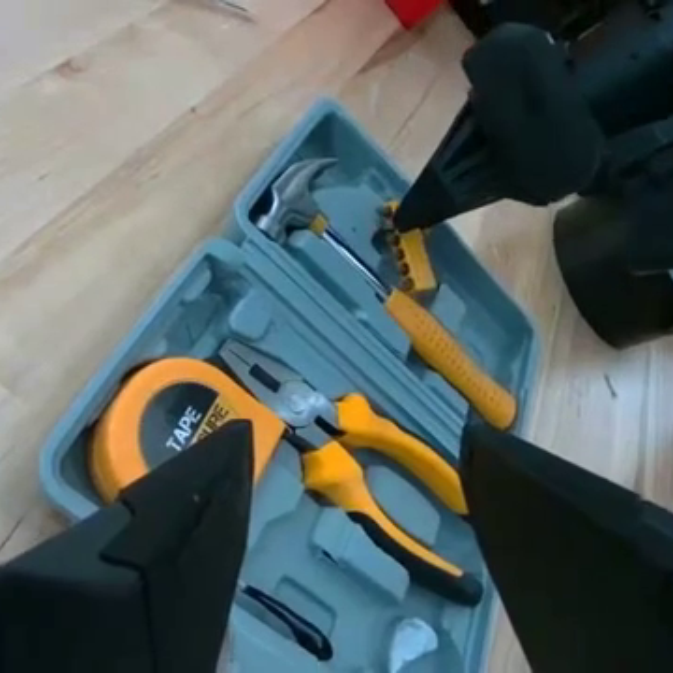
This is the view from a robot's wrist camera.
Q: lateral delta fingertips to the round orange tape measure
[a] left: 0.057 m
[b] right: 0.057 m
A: [a]
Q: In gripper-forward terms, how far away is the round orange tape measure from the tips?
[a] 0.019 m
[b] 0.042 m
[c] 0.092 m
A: [c]
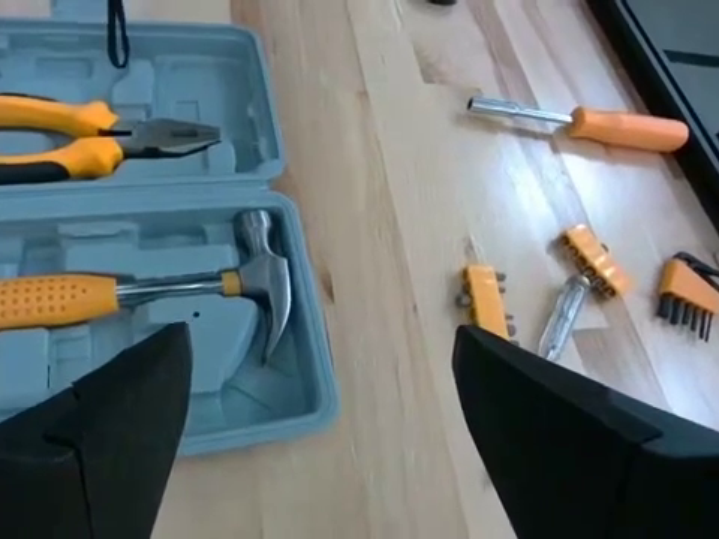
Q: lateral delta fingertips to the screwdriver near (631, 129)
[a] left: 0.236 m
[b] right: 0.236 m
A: [b]
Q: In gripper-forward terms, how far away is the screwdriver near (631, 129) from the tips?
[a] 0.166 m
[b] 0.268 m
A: [b]
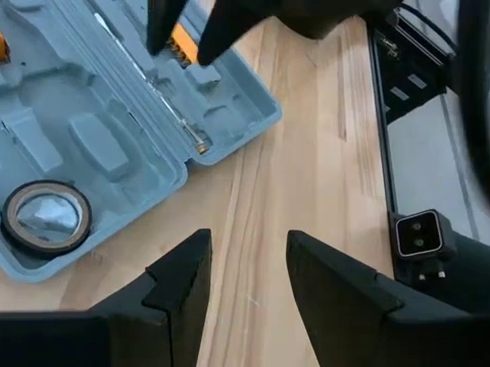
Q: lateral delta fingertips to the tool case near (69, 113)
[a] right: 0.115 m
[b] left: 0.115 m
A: [b]
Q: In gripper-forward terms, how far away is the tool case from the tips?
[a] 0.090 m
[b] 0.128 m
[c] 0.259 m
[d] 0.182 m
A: [b]
